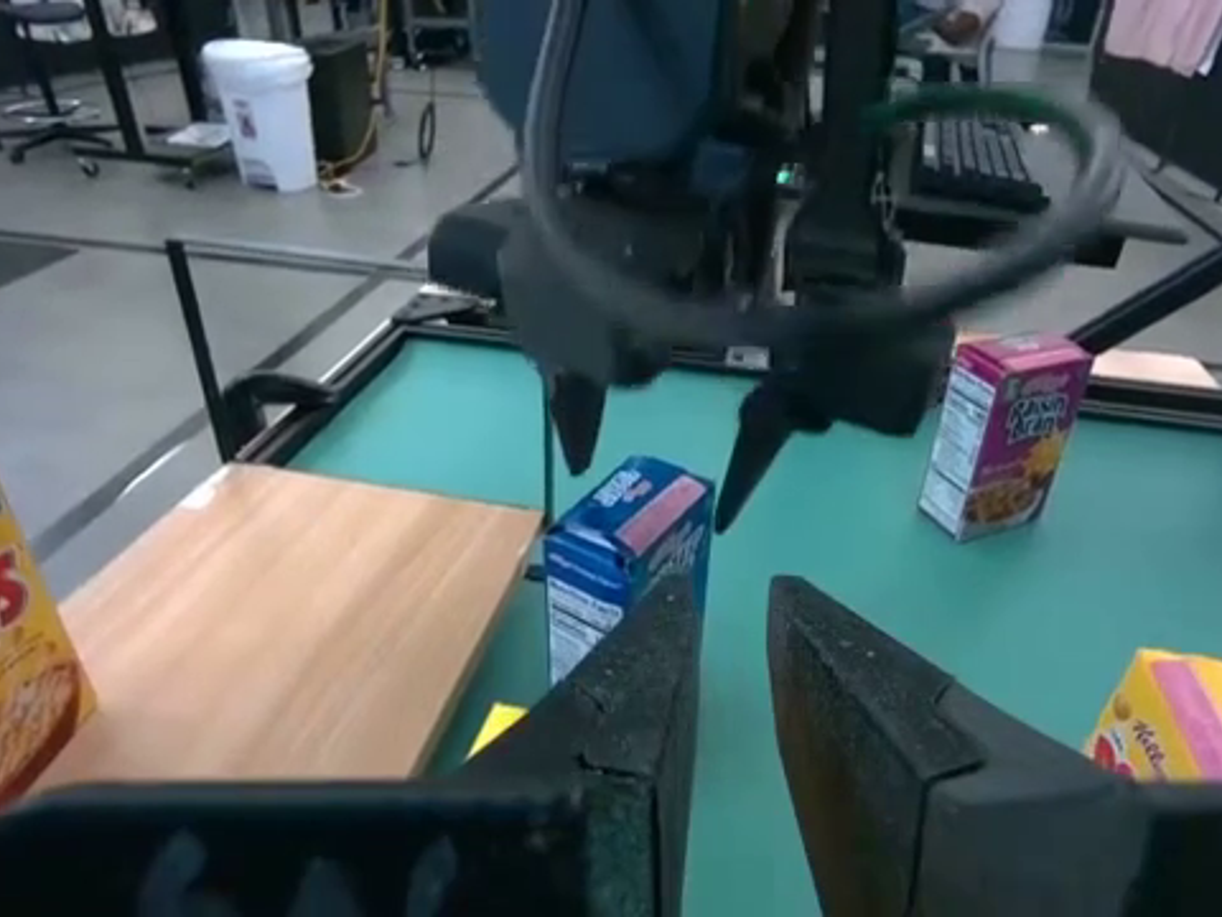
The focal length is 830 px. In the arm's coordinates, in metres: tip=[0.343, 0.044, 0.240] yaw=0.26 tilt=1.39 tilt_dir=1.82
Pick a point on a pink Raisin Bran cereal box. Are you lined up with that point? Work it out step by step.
Pink Raisin Bran cereal box: at (1017, 383)
Spot straight below the gripper: below the picture
Gap right in the picture ≈ 0.202 m
Gap up in the picture ≈ 0.348 m
Picture right, in the arm's axes = (cos(yaw), sin(yaw)) = (cos(0.26), sin(0.26)) = (0.966, 0.257)
Picture up, in the arm's axes = (-sin(yaw), cos(yaw)) = (-0.257, 0.966)
Move = gap right × picture right + gap up × picture up = 0.202 × (0.966, 0.257) + 0.348 × (-0.257, 0.966) = (0.106, 0.388) m
Target = tip + move = (0.343, 0.044) + (0.106, 0.388) = (0.449, 0.432) m
Distance to move = √(0.106² + 0.388²) = 0.402 m
Lined up (within 0.02 m)? 0.402 ≥ 0.02, so no
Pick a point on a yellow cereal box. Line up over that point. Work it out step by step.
Yellow cereal box: at (1197, 722)
Spot straight below the gripper: below the picture
Gap right in the picture ≈ 0.163 m
Gap up in the picture ≈ 0.094 m
Picture right, in the arm's axes = (cos(yaw), sin(yaw)) = (cos(0.26), sin(0.26)) = (0.966, 0.257)
Picture up, in the arm's axes = (-sin(yaw), cos(yaw)) = (-0.257, 0.966)
Move = gap right × picture right + gap up × picture up = 0.163 × (0.966, 0.257) + 0.094 × (-0.257, 0.966) = (0.133, 0.133) m
Target = tip + move = (0.343, 0.044) + (0.133, 0.133) = (0.476, 0.177) m
Distance to move = √(0.133² + 0.133²) = 0.188 m
Already lined up (within 0.02 m)? 0.188 ≥ 0.02, so no
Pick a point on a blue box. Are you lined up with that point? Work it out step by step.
Blue box: at (632, 536)
Spot straight below the gripper: below the picture
Gap right in the picture ≈ -0.015 m
Gap up in the picture ≈ 0.174 m
Picture right, in the arm's axes = (cos(yaw), sin(yaw)) = (cos(0.26), sin(0.26)) = (0.966, 0.257)
Picture up, in the arm's axes = (-sin(yaw), cos(yaw)) = (-0.257, 0.966)
Move = gap right × picture right + gap up × picture up = -0.015 × (0.966, 0.257) + 0.174 × (-0.257, 0.966) = (-0.059, 0.164) m
Target = tip + move = (0.343, 0.044) + (-0.059, 0.164) = (0.284, 0.208) m
Distance to move = √((-0.059)² + 0.164²) = 0.174 m
Lined up (within 0.02 m)? 0.174 ≥ 0.02, so no
